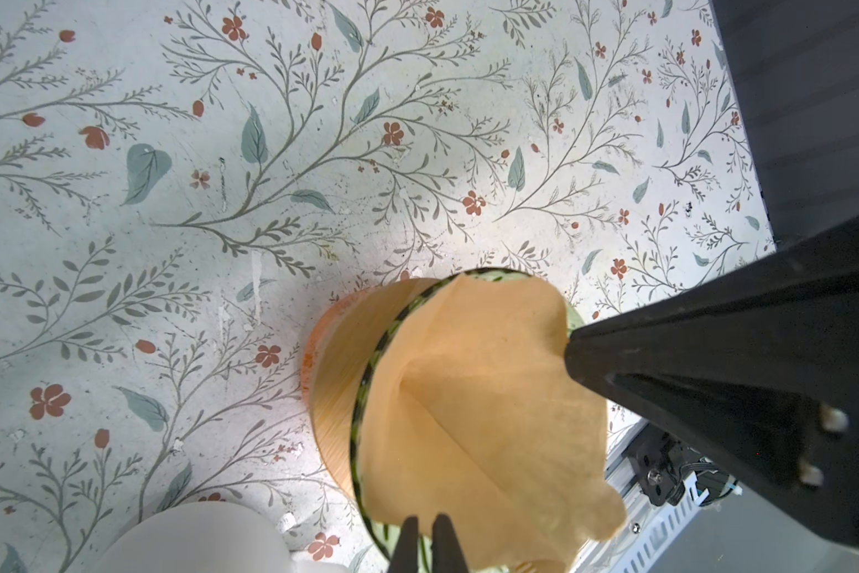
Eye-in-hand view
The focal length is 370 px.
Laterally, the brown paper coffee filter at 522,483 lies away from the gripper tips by 4 cm to the right.
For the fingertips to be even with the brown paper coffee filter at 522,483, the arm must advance 4 cm.
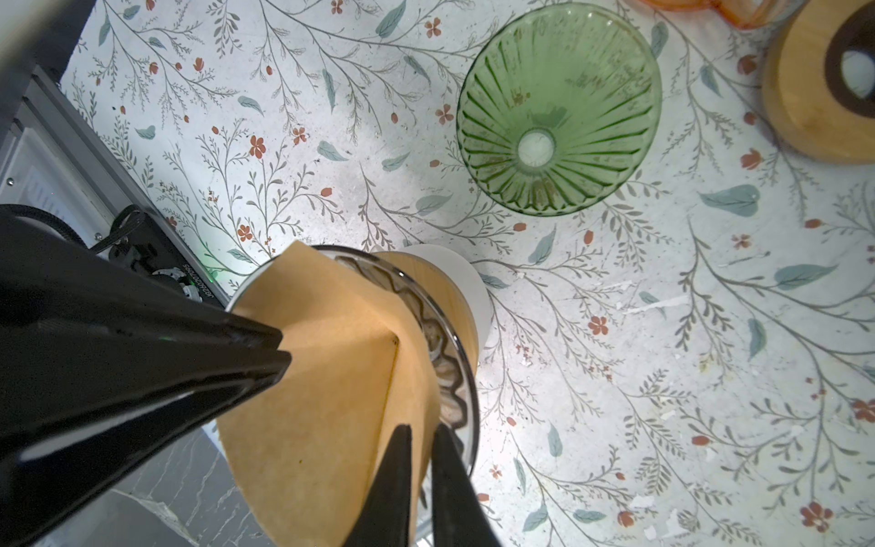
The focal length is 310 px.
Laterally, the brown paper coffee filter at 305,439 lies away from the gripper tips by 5 cm to the left.
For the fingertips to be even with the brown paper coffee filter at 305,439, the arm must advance 2 cm.
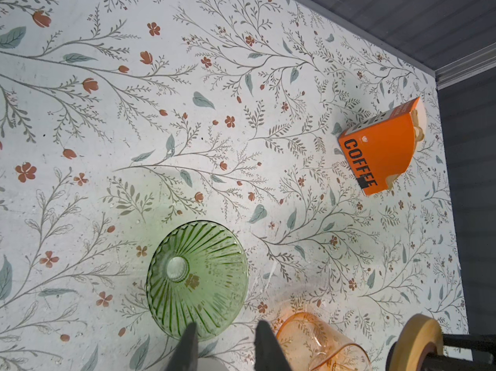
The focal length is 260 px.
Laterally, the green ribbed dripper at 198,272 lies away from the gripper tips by 3 cm to the left.
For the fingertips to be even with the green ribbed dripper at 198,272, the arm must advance 16 cm.
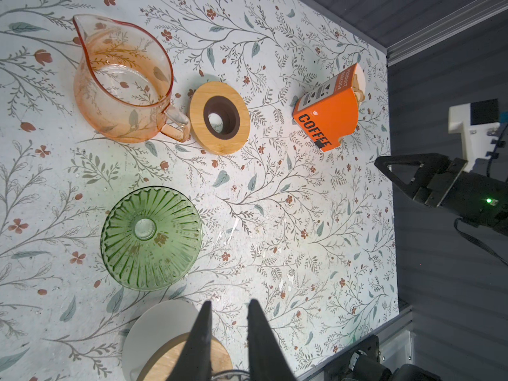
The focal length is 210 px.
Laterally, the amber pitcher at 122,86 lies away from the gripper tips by 13 cm to the left.
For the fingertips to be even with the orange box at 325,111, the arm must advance 33 cm.
